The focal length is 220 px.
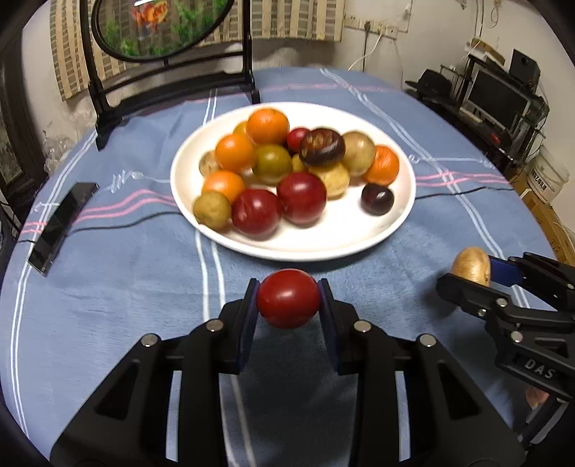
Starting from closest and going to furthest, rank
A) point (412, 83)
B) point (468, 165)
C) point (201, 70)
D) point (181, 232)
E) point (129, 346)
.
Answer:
point (129, 346) < point (181, 232) < point (468, 165) < point (201, 70) < point (412, 83)

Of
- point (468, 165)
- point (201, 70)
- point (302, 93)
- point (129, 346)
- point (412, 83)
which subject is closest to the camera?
point (129, 346)

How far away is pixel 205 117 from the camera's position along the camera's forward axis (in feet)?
1.117

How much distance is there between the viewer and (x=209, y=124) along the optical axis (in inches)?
9.75

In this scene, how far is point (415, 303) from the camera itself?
0.149 metres

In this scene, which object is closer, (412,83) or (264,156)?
(264,156)

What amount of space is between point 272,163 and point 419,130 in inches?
11.90

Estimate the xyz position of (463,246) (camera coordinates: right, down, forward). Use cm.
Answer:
(18.8, 2.1, 18.0)

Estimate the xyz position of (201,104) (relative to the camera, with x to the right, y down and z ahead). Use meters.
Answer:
(-0.179, -0.256, 0.382)

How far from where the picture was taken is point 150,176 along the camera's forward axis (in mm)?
230

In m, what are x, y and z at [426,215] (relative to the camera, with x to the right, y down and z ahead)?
(0.149, -0.013, 0.203)

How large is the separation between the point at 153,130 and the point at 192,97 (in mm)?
159

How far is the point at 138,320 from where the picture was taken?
0.133 metres

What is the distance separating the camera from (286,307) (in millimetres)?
96

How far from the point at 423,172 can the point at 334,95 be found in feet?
0.846

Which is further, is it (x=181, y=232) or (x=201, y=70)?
(x=201, y=70)

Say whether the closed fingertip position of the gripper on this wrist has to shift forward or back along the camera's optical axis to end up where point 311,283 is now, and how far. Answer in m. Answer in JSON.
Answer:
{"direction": "back", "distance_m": 0.027}

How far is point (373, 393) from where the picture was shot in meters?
0.045

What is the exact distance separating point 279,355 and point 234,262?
0.259 feet

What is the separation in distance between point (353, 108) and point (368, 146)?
0.726 ft

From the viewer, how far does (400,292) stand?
0.156m

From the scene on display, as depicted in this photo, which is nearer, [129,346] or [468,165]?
[129,346]

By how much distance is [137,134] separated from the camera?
30.8 cm

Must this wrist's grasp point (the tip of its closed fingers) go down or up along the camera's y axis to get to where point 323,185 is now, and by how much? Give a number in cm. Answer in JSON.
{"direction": "up", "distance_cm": 6.9}

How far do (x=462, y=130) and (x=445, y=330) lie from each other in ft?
3.518

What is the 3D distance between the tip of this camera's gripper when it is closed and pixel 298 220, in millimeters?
62

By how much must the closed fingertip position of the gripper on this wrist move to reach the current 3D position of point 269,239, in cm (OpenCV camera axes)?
(-1.4, -2.6, 4.9)
